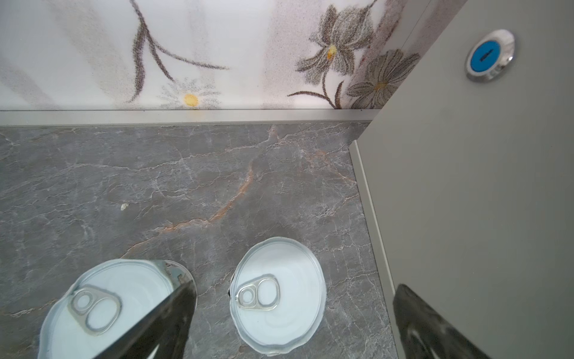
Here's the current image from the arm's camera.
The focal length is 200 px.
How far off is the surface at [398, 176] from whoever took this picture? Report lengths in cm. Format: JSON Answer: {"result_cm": 20.1}
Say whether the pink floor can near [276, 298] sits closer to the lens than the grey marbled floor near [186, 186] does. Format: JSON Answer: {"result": true}
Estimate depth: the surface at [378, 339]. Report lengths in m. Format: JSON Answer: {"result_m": 0.209}
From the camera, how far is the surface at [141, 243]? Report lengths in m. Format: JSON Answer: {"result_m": 0.200}
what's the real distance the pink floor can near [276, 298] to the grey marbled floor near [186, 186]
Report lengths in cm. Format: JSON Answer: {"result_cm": 15.5}
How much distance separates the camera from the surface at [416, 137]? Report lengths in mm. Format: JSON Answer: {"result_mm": 178}
